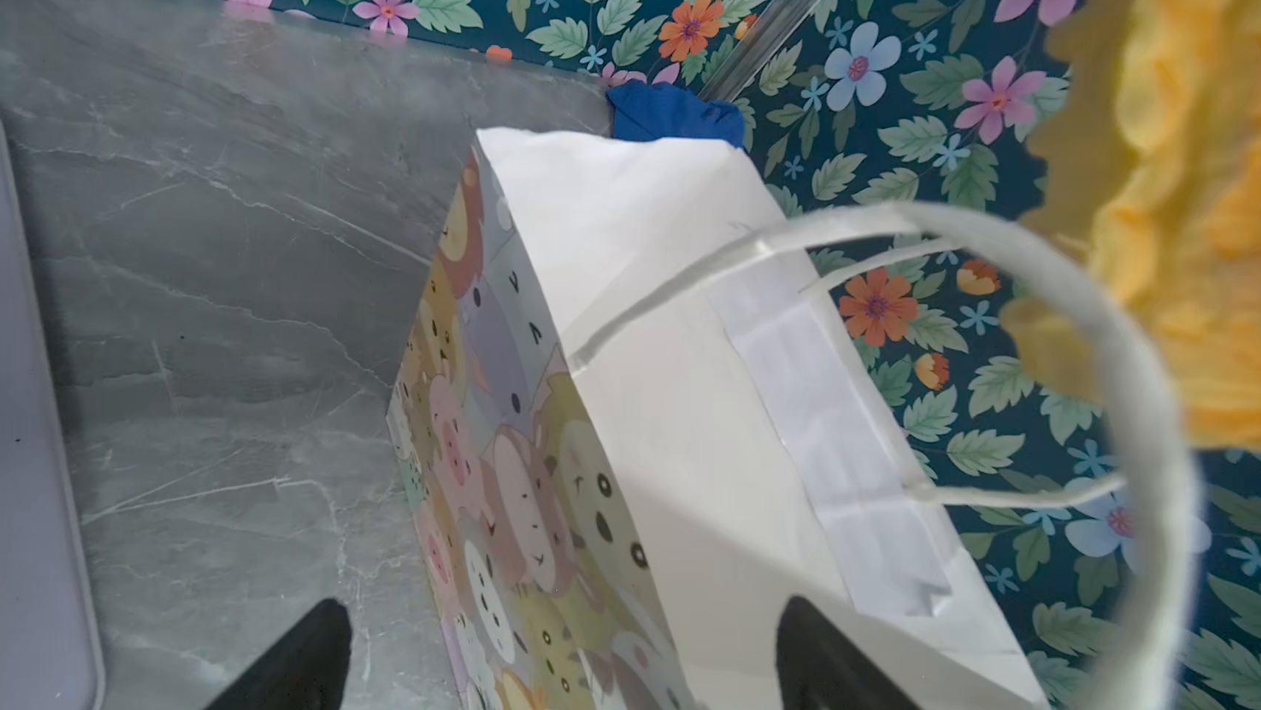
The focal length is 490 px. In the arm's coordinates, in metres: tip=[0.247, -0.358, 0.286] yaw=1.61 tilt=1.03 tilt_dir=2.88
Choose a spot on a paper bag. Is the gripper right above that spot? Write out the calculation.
Paper bag: at (608, 595)
Spot straight below the gripper: (366, 633)
Gap right in the picture ≈ 0.027 m
Gap up in the picture ≈ 0.007 m
Picture right, in the arm's axes = (cos(yaw), sin(yaw)) = (cos(1.61), sin(1.61)) = (-0.039, 0.999)
Picture up, in the arm's axes = (-sin(yaw), cos(yaw)) = (-0.999, -0.039)
Move = gap right × picture right + gap up × picture up = 0.027 × (-0.039, 0.999) + 0.007 × (-0.999, -0.039) = (-0.008, 0.027) m
New position = tip + move = (0.247, -0.358) + (-0.008, 0.027) = (0.239, -0.331) m
Distance to move = √((-0.008)² + 0.027²) = 0.028 m
Lined up (within 0.02 m)? 0.028 ≥ 0.02, so no
